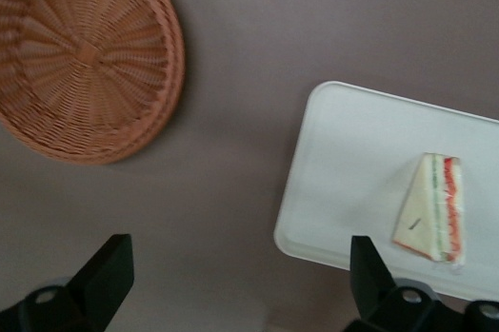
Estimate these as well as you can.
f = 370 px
What's the minimum gripper opening that fits around the sandwich, in mm?
Around 86 mm.
I need the length of the sandwich. [mm]
Around 140 mm.
Determine the distance from the basket seen at column 76, row 62 to the sandwich seen at column 431, row 206. [mm]
Around 516 mm.
